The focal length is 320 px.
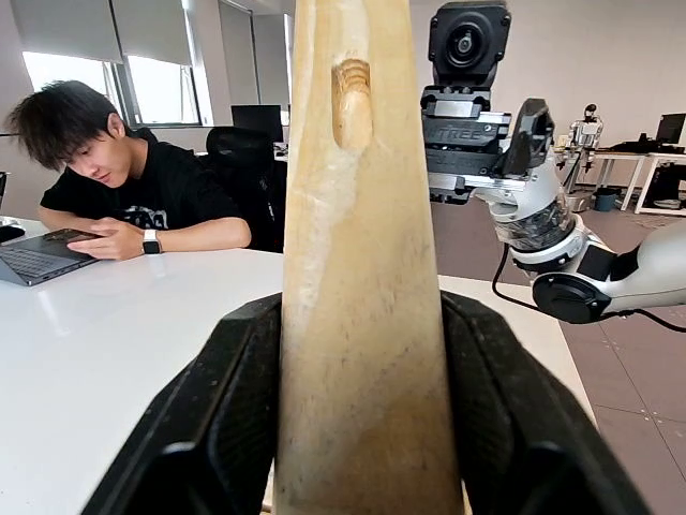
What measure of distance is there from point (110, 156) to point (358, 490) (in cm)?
95.6

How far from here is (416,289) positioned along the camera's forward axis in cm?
7.3

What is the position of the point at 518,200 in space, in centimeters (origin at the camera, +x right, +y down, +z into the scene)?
(13.2, -6.2, 25.9)

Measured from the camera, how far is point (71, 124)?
2.281 feet

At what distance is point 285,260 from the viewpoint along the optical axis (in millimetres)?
80

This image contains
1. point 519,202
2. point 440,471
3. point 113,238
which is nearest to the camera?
point 440,471

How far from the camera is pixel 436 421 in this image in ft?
0.219

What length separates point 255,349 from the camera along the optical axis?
0.213 feet

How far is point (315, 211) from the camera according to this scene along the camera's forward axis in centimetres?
7.8

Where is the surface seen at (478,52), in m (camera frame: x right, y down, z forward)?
(0.080, -0.144, 0.207)

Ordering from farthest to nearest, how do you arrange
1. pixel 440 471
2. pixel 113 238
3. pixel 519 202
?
pixel 113 238
pixel 519 202
pixel 440 471

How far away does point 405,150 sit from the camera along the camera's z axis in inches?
3.14

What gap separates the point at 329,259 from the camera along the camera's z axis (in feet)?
0.246

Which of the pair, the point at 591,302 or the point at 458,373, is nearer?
the point at 458,373

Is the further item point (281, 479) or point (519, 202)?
point (519, 202)

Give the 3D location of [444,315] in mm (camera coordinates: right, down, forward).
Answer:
(22, 9, 78)

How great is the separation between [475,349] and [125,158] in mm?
981

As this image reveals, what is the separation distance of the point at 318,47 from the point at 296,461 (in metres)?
0.100

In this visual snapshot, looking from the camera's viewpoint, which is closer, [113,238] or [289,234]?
[289,234]

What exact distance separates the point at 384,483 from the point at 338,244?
5.1 cm

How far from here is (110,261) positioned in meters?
0.768

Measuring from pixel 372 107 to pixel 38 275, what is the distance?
88.1 cm
